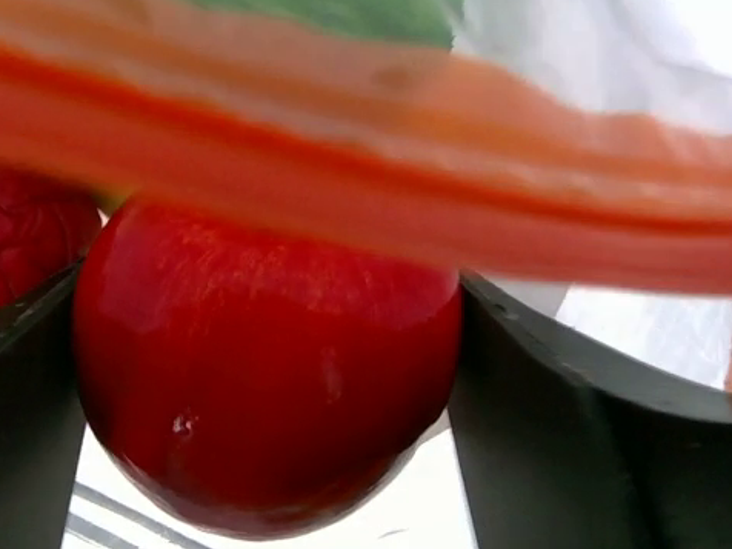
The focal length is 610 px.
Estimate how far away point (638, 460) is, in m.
0.06
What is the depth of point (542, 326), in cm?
10.0
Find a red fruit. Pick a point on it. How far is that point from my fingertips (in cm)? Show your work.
Where the fingertips would meet: at (270, 270), depth ≈ 14.9 cm
Red fruit: at (263, 371), depth ≈ 9.1 cm
Forward = object depth - fingertip depth = 9.1 - 14.9 = -5.8 cm
Right of the fingertips ≈ 0.0 cm
Down from the fingertips ≈ 0.7 cm
Total distance = √(forward² + right² + down²) = √((-5.8)² + 0.0² + 0.7²) = 5.8 cm
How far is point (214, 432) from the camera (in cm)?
9.0
